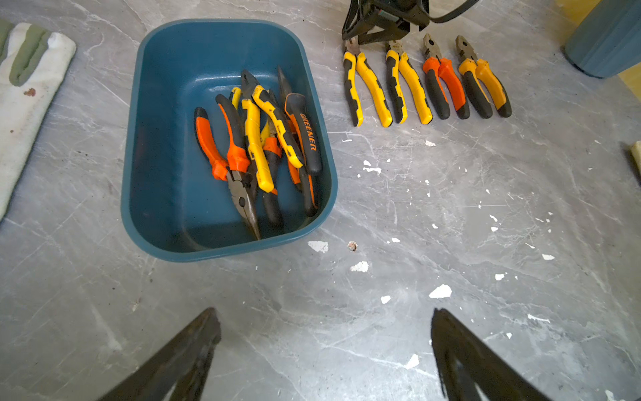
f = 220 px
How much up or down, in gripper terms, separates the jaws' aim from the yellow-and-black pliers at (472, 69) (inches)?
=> Looks like 3.7 inches up.
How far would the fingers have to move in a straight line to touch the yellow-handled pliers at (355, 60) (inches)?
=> 13.2 inches, roughly.
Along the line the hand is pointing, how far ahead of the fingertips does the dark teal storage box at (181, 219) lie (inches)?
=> Roughly 4.9 inches ahead of the tips.
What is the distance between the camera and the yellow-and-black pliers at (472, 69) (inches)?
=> It's roughly 14.3 inches from the lens.
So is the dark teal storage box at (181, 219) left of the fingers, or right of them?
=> Pretty sure it's left.
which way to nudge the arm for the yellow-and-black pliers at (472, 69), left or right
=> Hmm, right.
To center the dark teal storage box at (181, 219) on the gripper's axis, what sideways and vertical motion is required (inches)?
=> It's 5.5 inches left and 1.3 inches down.
